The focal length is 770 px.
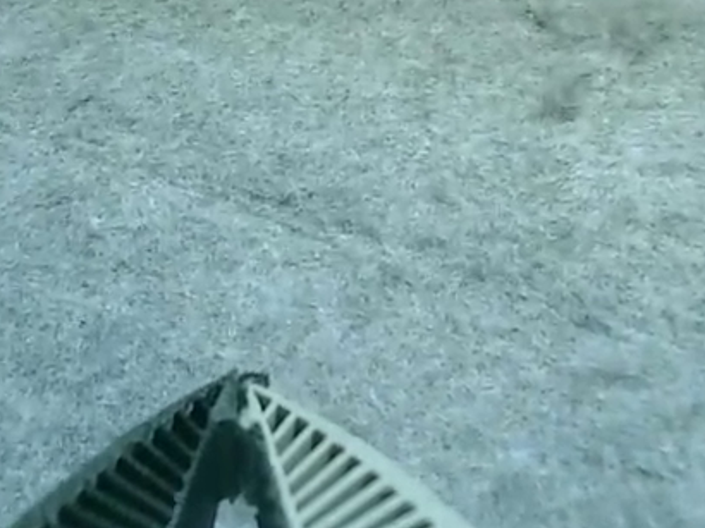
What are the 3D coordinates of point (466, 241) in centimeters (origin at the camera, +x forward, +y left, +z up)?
(23.0, -3.3, 0.6)

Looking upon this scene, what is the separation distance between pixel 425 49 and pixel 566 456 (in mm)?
153

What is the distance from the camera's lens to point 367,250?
0.23 meters

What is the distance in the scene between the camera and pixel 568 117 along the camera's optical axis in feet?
0.84

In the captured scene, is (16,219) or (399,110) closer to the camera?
(16,219)

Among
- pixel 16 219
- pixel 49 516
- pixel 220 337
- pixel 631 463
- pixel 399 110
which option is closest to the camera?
pixel 49 516

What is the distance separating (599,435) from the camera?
194mm

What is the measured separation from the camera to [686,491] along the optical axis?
186 millimetres

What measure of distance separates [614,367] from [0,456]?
16.0 cm

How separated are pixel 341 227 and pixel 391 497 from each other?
0.14m

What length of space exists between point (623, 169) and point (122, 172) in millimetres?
157

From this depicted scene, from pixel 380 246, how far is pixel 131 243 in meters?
0.08

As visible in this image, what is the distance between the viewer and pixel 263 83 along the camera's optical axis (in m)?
0.27

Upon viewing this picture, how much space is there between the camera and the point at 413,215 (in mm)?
236

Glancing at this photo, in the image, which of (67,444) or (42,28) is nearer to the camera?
(67,444)

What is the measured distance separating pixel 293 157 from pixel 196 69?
0.192 feet

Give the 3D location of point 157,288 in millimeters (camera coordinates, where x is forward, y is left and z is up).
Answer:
(223, 57, -7)

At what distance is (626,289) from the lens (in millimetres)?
218

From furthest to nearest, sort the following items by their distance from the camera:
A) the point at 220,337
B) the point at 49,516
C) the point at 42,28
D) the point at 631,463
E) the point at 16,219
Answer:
the point at 42,28
the point at 16,219
the point at 220,337
the point at 631,463
the point at 49,516

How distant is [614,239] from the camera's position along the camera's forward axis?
0.750 ft

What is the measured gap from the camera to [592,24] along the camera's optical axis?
0.28 meters

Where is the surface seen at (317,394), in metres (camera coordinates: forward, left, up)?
(0.202, 0.009, -0.034)

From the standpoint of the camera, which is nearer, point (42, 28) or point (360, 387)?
point (360, 387)
